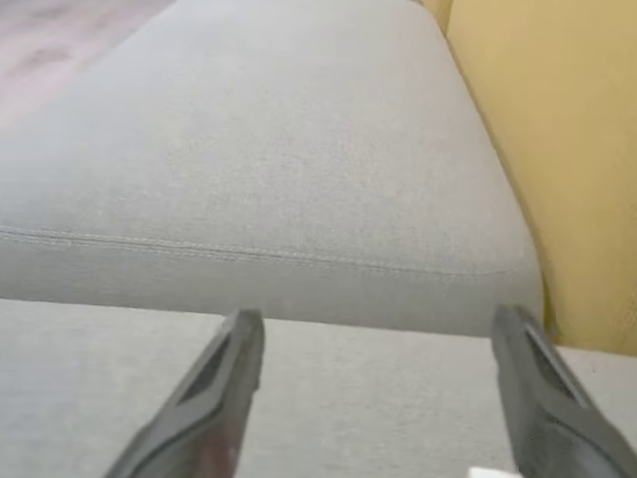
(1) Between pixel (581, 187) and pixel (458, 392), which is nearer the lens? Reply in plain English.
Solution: It looks like pixel (458, 392) is nearer.
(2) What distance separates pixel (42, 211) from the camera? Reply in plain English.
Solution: About 50.0 centimetres.
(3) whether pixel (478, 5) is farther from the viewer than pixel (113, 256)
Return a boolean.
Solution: true
